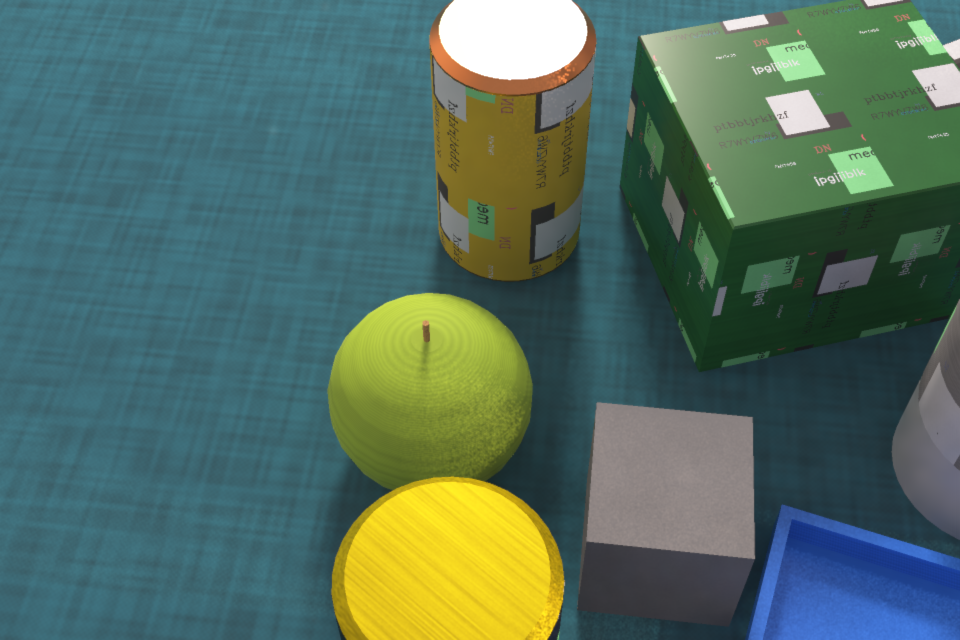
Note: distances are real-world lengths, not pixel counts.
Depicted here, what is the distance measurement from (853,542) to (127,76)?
0.430m

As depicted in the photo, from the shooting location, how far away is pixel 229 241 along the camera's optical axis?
583 mm

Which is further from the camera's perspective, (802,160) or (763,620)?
(802,160)

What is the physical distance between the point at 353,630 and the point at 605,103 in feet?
1.213

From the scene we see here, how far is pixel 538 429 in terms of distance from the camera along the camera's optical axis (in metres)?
0.520

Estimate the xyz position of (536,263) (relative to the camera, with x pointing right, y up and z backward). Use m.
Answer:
(0.025, 0.025, -0.555)

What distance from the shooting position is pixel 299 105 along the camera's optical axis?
2.092ft

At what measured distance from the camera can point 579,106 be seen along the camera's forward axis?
19.44 inches

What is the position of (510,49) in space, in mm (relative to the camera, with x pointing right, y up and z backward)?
(12, 105, -480)

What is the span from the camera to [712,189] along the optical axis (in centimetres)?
47.4

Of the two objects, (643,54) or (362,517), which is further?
(643,54)

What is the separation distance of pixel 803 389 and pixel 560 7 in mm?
191

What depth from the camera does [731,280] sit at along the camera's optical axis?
1.596 feet

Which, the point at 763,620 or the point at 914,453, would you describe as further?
the point at 914,453

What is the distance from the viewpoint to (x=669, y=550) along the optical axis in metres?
0.423

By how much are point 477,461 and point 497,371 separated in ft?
0.112

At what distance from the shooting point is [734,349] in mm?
528
